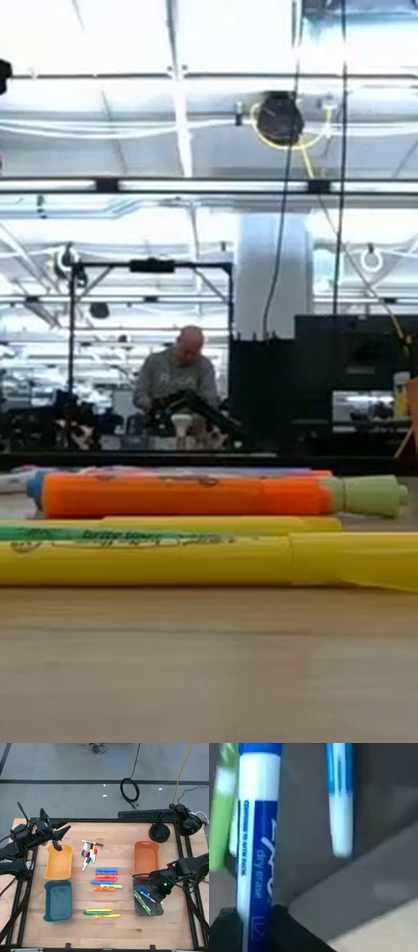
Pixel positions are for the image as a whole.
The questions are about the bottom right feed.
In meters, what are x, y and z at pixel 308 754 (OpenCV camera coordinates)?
(-0.003, -0.041, 0.171)

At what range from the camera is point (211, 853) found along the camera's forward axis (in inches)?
7.46

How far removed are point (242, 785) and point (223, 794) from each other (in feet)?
0.28

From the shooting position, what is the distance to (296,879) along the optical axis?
0.655ft

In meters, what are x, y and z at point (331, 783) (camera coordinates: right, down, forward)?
(0.006, -0.027, 0.163)

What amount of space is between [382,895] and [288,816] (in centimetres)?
5.8

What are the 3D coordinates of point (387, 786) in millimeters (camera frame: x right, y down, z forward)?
(29, -25, 168)

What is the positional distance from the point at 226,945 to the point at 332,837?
0.11 metres

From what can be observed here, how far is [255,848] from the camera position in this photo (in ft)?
0.30

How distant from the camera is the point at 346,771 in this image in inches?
6.33

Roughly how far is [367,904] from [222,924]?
0.379 feet

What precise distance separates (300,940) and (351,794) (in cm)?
9.5

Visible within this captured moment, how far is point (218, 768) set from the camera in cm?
18.6

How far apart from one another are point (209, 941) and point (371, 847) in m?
0.12

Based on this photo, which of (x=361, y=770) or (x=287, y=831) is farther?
(x=287, y=831)

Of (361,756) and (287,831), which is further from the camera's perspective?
(287,831)

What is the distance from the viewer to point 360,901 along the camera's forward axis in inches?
7.62

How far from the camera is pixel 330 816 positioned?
7.08 inches

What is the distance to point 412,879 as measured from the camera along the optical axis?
18.1 cm

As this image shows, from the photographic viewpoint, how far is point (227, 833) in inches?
7.27
